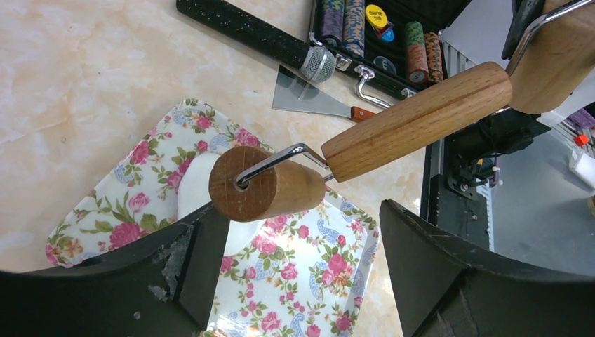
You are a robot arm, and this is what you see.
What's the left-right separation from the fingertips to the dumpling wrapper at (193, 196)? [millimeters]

Close to 113 millimeters left.

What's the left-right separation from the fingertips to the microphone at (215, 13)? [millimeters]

Close to 118 millimeters left.

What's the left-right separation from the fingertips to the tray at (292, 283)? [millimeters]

Close to 11 millimeters left.

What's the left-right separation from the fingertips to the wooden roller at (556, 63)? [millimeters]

Close to 106 millimeters right.

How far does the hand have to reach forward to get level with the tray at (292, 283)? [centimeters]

3.6 centimeters forward.

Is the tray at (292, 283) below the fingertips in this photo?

Yes.

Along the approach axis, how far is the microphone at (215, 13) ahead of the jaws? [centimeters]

33.9 centimeters more.

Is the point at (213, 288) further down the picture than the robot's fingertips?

Yes.

